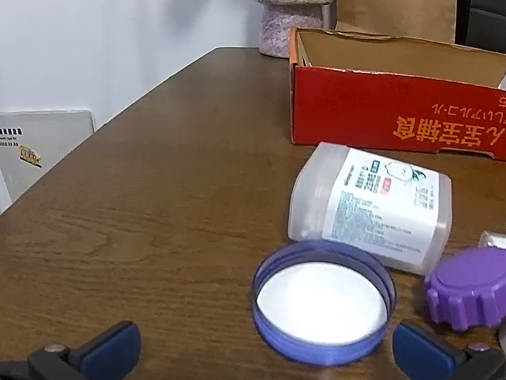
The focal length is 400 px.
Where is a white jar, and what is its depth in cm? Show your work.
Location: (384, 206)
Endpoints: (294, 185), (450, 229)
Apparent span = sqrt((450 - 294)^2 + (229 - 185)^2) = 162 px
Real span ≈ 8.2 cm
Depth = focal length * real span / apparent span = 400 * 8.2 / 162 = 20.2 cm
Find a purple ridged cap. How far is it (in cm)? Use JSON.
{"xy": [478, 285], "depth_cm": 15.7}
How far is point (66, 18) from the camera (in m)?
0.74
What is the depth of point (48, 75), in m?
0.84
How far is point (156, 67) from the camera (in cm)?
78.1
